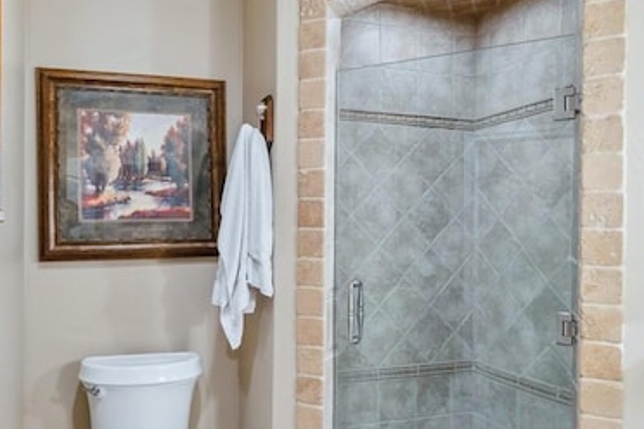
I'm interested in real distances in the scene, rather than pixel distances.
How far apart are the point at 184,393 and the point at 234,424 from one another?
0.44m

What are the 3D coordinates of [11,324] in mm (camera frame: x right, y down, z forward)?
(-1099, 389, 1740)

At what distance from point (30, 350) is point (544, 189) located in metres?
2.13

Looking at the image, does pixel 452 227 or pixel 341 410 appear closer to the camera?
pixel 341 410

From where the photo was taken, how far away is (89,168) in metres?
2.15

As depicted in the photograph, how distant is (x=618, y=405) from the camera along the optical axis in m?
1.60

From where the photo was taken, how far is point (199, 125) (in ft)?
7.68

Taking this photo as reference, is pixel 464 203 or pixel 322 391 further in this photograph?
pixel 464 203

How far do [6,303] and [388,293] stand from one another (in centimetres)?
156

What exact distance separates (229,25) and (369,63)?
2.20ft

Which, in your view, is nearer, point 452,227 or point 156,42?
point 156,42

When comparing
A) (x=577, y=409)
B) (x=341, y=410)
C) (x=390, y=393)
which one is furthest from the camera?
(x=390, y=393)

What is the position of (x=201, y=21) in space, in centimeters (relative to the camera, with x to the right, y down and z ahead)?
(-55, -87, 236)

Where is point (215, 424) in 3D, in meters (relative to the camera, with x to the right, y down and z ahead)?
(-0.49, 0.96, 2.34)

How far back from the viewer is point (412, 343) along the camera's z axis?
2.61 m

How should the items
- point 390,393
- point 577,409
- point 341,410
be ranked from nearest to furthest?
point 577,409, point 341,410, point 390,393

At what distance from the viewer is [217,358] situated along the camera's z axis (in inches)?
92.0

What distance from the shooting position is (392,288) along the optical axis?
2.46 meters

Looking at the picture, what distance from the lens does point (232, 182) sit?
2.02 meters

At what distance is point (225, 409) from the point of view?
2.35m

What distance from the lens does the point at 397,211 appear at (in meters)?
2.52

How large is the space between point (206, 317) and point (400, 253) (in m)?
0.94

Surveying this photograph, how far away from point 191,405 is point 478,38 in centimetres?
225
